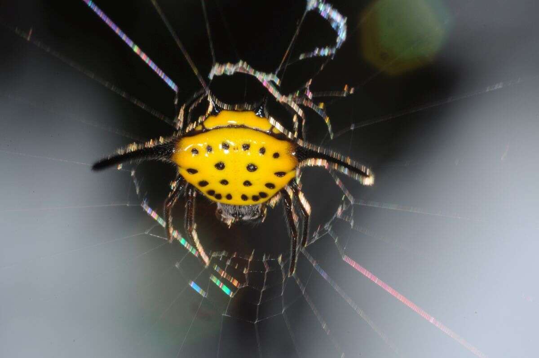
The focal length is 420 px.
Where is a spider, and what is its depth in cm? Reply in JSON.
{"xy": [236, 170], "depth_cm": 2.7}
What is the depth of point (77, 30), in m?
0.040
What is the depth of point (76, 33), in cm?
4.0
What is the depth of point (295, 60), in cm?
4.0
